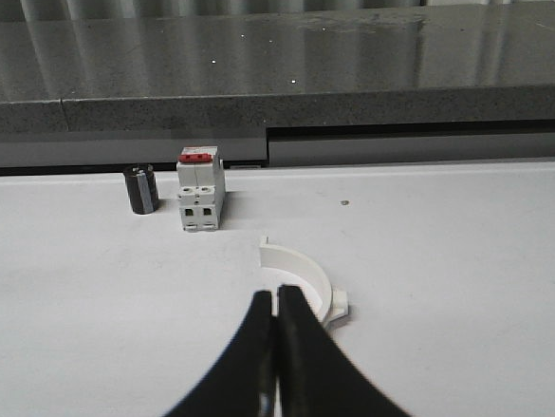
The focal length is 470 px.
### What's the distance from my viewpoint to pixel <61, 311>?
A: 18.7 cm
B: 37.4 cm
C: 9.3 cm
B: 37.4 cm

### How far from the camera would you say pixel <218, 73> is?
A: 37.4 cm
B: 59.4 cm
B: 59.4 cm

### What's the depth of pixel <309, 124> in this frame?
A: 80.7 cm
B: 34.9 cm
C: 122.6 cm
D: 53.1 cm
D: 53.1 cm

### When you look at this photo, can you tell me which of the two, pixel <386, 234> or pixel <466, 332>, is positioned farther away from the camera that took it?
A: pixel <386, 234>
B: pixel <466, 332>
A: pixel <386, 234>

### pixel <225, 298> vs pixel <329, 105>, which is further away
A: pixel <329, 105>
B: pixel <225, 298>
A: pixel <329, 105>

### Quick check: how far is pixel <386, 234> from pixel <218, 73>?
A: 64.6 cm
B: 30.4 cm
B: 30.4 cm

